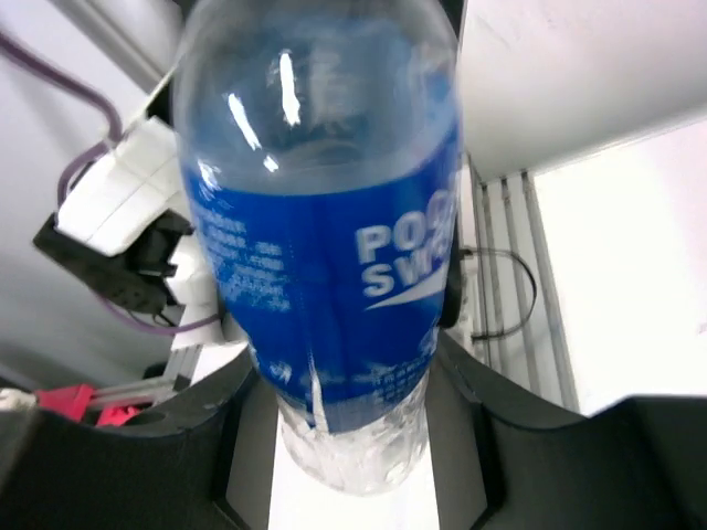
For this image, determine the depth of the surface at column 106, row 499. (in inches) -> 2.6 in.
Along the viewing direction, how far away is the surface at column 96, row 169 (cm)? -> 32.5 cm.
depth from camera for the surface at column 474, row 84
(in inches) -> 22.7 in.
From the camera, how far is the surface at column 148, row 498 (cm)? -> 7.7 cm.
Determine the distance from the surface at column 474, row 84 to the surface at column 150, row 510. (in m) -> 0.607 m.
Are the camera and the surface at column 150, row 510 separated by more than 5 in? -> No.
